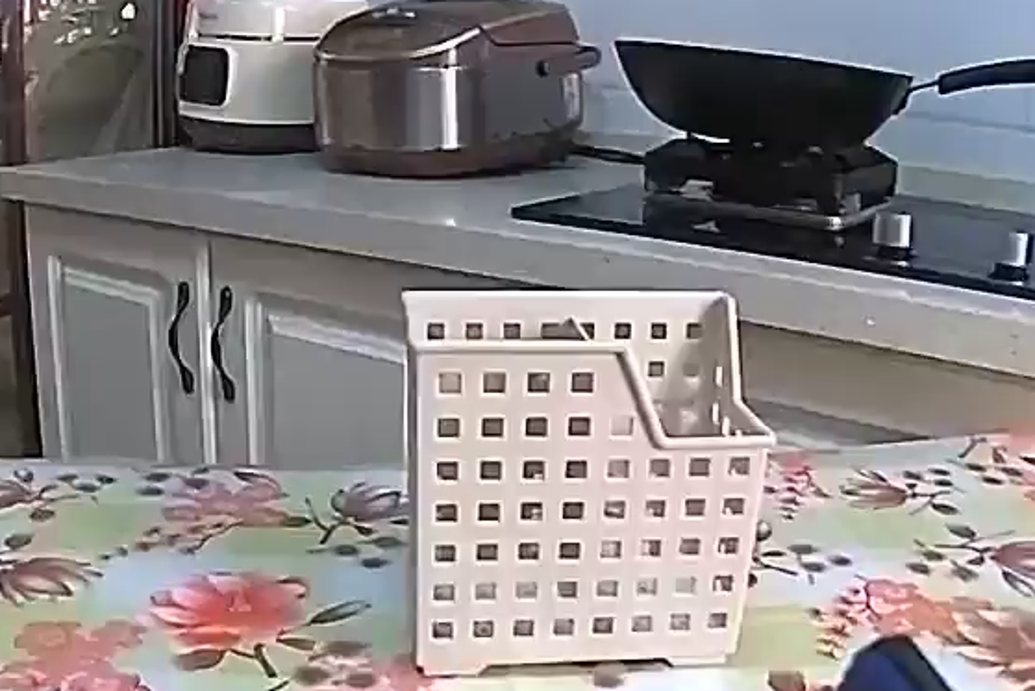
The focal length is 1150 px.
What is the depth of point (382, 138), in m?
1.317
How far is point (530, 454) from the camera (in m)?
0.440
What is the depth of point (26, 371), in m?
1.725
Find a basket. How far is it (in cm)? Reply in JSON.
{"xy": [582, 447], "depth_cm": 43.9}
